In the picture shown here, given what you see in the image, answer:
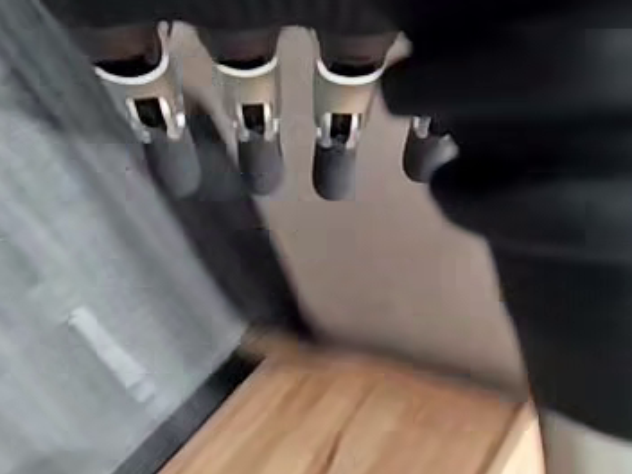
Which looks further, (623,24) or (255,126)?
(255,126)

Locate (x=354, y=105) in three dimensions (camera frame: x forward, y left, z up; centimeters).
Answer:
(14.3, -1.0, 3.4)

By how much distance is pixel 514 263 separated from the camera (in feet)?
0.223

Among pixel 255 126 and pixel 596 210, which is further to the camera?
pixel 255 126

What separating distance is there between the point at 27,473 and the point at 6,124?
14.34 inches

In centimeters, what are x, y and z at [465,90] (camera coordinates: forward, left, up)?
(5.8, -1.6, 1.5)

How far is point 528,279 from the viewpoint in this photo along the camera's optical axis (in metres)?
0.067

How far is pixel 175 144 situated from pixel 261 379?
60.2 centimetres

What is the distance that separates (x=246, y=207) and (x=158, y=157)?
56.0cm

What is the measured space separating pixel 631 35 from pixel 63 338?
0.635m

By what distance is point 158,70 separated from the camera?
122 millimetres

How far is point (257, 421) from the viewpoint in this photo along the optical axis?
0.645 metres

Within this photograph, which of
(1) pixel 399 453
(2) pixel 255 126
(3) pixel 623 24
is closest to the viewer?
(3) pixel 623 24

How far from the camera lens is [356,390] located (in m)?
0.630

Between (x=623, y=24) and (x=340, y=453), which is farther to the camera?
(x=340, y=453)

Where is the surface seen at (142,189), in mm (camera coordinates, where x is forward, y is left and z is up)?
(624, 199, 54)

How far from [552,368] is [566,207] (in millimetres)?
25

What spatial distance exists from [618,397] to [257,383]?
2.203 feet

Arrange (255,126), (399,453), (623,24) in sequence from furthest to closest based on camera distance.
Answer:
1. (399,453)
2. (255,126)
3. (623,24)

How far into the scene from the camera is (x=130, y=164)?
0.611 metres

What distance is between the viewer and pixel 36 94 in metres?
0.542

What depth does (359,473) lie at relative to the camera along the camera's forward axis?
53.7 centimetres

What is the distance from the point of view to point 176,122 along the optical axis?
0.138 meters
